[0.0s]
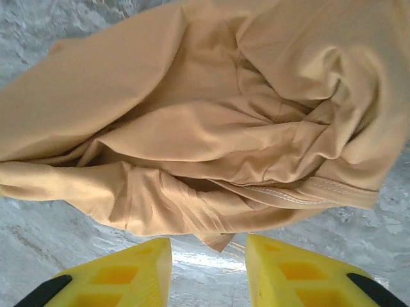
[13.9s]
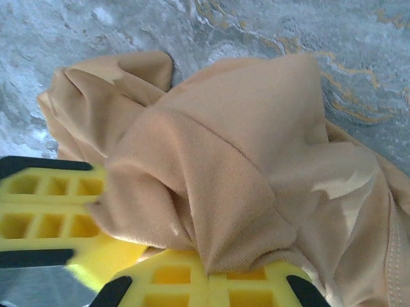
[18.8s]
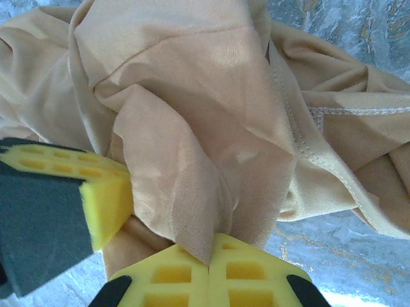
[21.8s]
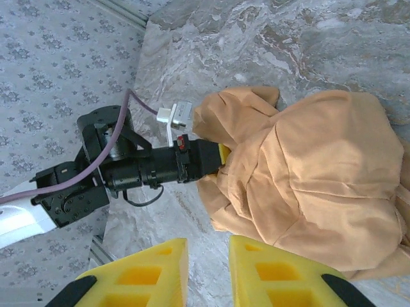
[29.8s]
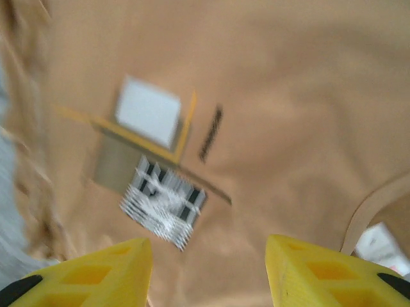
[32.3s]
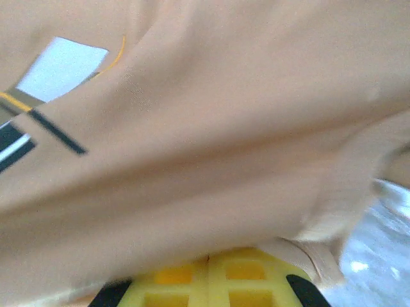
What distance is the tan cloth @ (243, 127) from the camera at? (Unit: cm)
9.6 cm

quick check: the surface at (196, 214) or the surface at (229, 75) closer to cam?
the surface at (196, 214)

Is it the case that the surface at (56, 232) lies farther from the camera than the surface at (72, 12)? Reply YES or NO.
NO

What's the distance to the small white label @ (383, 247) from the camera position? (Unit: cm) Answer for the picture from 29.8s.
17.3 cm

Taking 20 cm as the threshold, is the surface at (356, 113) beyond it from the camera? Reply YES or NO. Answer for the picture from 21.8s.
YES

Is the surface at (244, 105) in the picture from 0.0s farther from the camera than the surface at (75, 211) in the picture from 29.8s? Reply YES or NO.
NO

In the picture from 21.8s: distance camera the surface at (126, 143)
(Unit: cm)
33.0 cm

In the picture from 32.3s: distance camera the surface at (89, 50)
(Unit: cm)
15.8 cm

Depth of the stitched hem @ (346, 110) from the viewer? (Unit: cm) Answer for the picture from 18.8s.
11.9 cm

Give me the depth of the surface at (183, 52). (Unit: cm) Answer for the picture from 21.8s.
59.8 cm

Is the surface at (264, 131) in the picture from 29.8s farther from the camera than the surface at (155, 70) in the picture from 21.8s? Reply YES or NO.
NO

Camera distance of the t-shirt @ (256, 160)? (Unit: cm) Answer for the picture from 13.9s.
6.9 cm

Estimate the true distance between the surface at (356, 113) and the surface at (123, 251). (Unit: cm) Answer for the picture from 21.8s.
60.9 cm

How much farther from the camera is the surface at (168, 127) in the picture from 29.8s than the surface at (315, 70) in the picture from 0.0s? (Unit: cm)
6.6 cm

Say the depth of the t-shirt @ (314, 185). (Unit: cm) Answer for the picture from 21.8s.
26.1 cm

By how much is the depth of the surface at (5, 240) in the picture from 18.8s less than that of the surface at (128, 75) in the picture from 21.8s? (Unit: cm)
74.1 cm

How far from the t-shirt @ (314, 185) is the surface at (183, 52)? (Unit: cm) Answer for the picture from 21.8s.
46.7 cm

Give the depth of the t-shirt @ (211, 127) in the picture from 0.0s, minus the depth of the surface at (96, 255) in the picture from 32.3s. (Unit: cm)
12.0 cm

